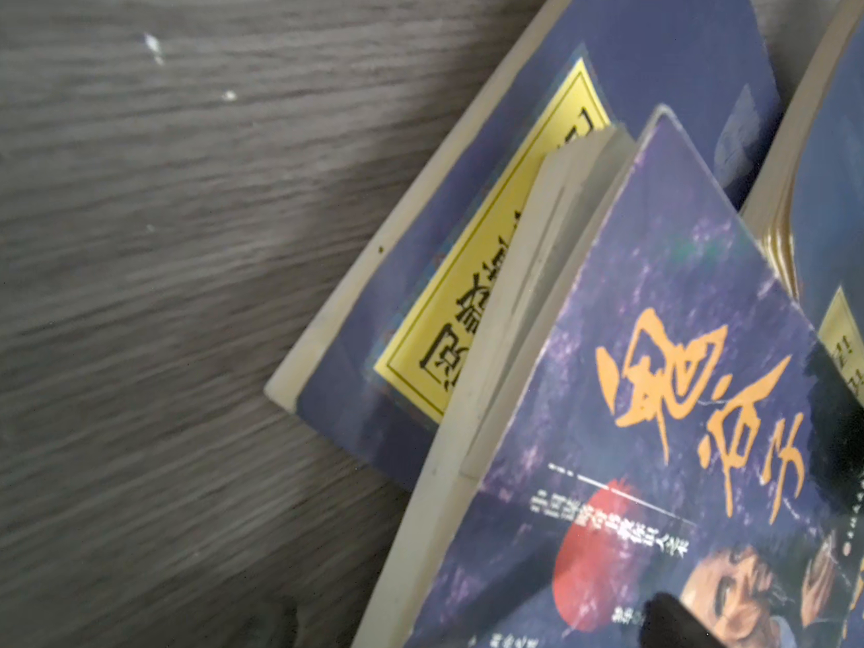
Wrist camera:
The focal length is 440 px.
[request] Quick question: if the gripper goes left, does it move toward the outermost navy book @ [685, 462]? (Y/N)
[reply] N
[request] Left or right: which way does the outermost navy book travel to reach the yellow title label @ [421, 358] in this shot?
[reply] left
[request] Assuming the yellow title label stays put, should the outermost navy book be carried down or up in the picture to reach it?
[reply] up
